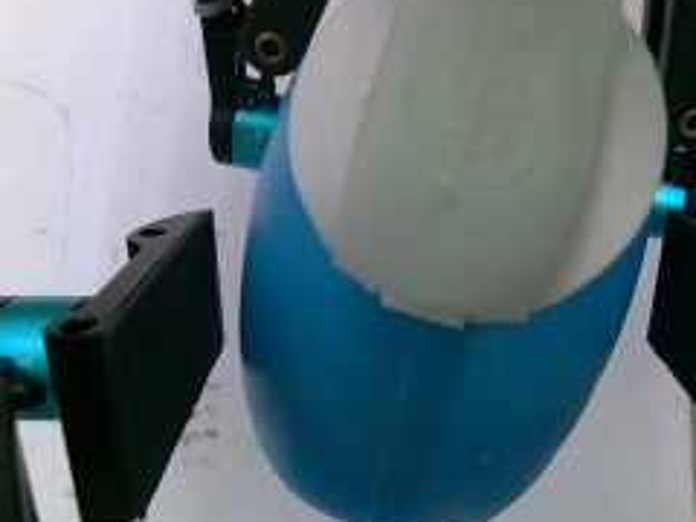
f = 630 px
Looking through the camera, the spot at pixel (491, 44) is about 7.6 centimeters away.
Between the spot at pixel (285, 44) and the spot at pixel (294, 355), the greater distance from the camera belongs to the spot at pixel (285, 44).
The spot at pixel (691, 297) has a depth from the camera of 9.1 centimeters.
